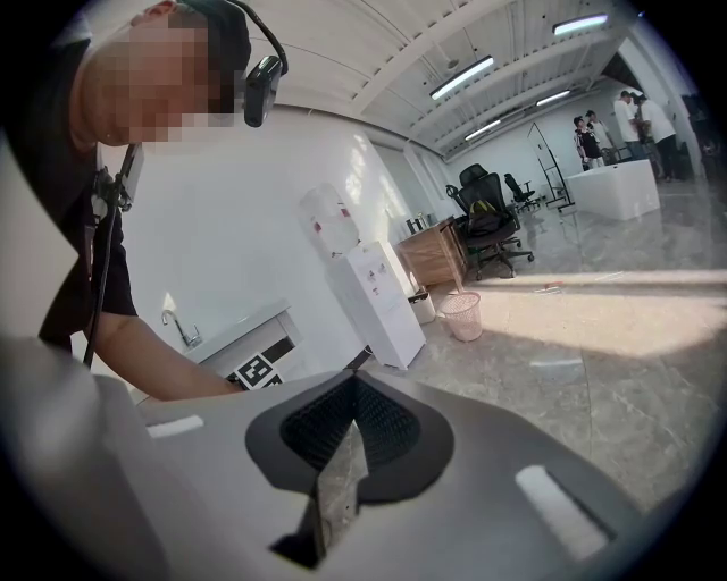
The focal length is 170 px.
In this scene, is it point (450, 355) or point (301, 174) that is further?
point (301, 174)

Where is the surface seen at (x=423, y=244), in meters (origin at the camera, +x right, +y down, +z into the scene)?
(0.652, -0.432, 1.631)

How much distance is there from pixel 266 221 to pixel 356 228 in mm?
668

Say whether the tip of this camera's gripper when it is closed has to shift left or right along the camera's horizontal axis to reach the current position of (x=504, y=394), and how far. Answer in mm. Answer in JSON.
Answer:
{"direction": "right", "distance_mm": 663}

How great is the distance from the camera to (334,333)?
131.8 cm

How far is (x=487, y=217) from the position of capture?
58.84 inches

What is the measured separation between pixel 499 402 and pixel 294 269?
4.660 ft

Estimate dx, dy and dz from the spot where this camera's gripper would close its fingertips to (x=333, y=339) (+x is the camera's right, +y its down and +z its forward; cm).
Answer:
(-18.4, 35.5, 119.3)

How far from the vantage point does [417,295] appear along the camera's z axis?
5.328 ft

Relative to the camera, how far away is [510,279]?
132.1 cm

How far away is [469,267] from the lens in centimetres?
210.7

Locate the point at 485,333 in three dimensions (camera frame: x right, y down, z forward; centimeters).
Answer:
(85.0, 30.3, 97.3)

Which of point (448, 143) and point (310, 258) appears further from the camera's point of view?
point (448, 143)

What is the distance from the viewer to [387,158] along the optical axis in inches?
109.44

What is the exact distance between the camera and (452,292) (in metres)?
1.78

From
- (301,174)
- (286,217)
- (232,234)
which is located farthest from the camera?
(301,174)

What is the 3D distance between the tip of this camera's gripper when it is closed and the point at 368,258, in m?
0.96

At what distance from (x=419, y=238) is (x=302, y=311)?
1278 mm

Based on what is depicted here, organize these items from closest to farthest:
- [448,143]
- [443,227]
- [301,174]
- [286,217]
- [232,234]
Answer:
[232,234] → [286,217] → [301,174] → [443,227] → [448,143]

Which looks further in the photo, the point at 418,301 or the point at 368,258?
the point at 418,301

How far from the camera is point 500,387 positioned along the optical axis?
0.60 m

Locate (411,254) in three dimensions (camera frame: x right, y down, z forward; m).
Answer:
(0.573, -0.351, 1.769)

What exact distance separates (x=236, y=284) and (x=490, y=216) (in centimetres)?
234.5

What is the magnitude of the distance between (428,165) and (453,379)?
5.05 meters

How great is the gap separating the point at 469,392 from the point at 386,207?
6.818ft

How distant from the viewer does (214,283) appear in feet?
2.86

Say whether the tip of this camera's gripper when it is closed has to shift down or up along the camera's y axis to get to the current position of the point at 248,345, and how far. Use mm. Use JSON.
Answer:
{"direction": "down", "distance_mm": 162}
